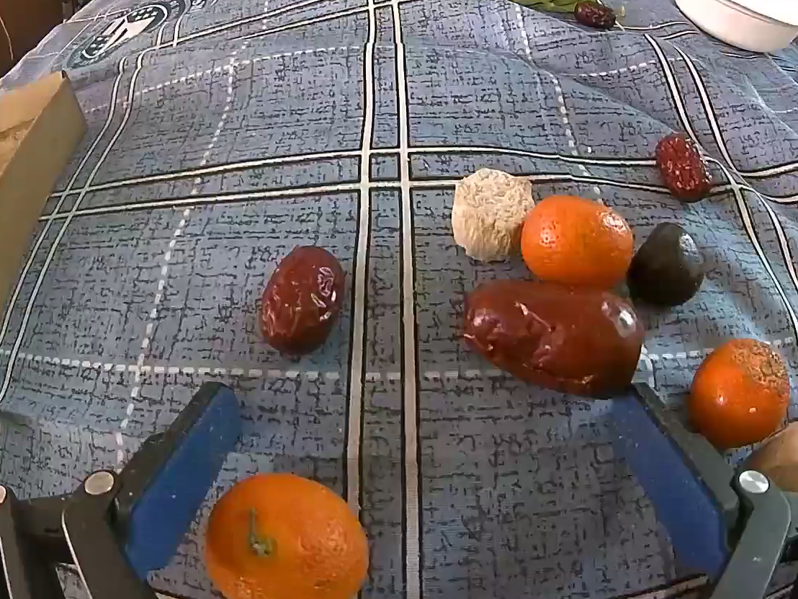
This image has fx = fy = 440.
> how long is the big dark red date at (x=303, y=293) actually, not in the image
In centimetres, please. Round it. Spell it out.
three centimetres
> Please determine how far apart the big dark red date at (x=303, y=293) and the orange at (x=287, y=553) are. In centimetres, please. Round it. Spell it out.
seven centimetres
